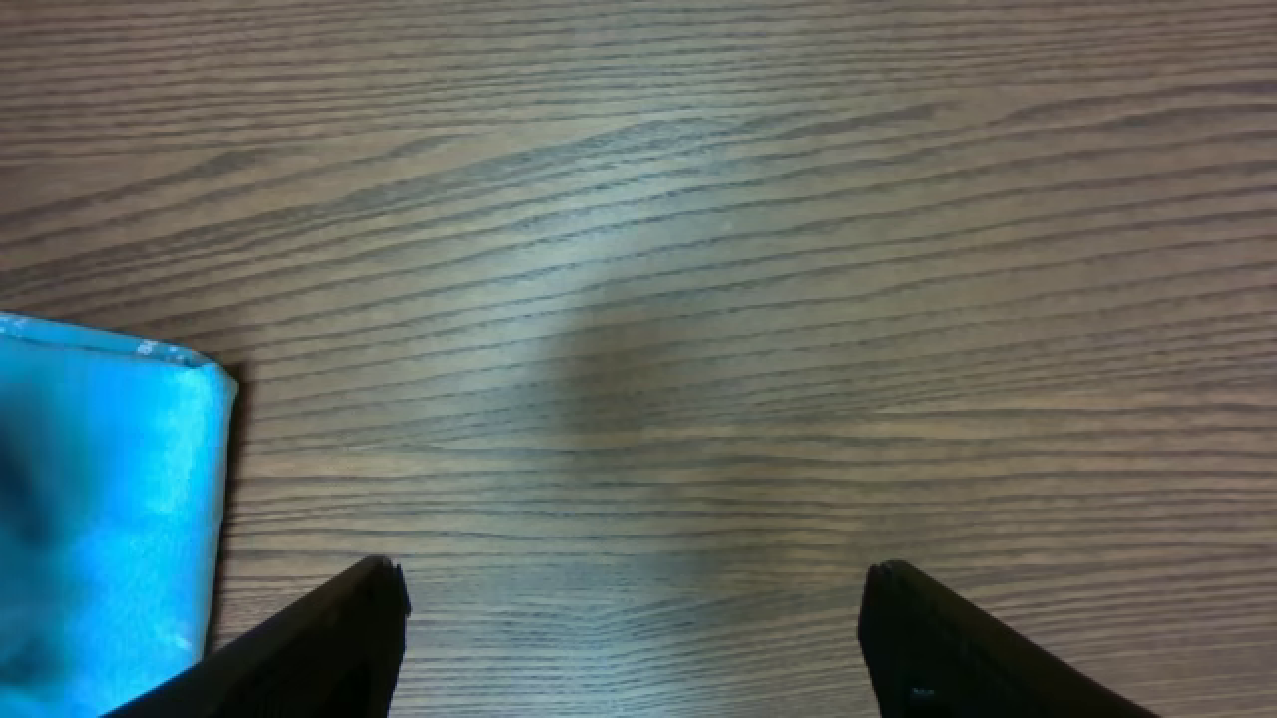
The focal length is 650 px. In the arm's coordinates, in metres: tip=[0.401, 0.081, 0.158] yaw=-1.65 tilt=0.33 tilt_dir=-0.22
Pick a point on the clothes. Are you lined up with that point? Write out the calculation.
Clothes: pixel (100, 521)
Spot straight below the gripper: (615, 403)
Gap right in the picture ~ -0.191 m
Gap up in the picture ~ -0.042 m
Picture right, in the arm's axes = (cos(yaw), sin(yaw)) = (cos(-1.65), sin(-1.65)) = (-0.079, -0.997)
Picture up, in the arm's axes = (-sin(yaw), cos(yaw)) = (0.997, -0.079)
Move = gap right * picture right + gap up * picture up = -0.191 * (-0.079, -0.997) + (-0.042) * (0.997, -0.079) = (-0.027, 0.194) m
Goal = tip + move = (0.401, 0.081) + (-0.027, 0.194) = (0.374, 0.275) m
Distance to move = sqrt((-0.027)**2 + 0.194**2) = 0.196 m
Lined up (within 0.02 m)? 0.196 >= 0.02, so no
